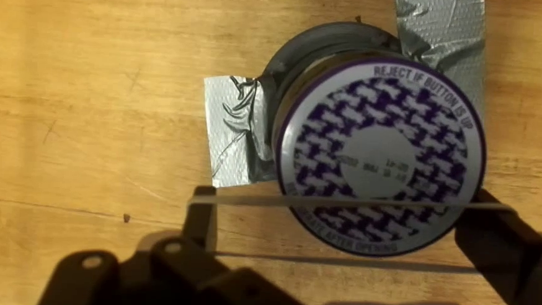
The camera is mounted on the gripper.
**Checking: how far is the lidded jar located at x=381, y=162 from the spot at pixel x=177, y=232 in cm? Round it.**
19

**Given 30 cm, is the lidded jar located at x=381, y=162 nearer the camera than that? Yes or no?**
yes

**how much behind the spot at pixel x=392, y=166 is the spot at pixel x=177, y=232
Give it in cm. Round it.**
16

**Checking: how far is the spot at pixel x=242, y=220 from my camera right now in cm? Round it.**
30

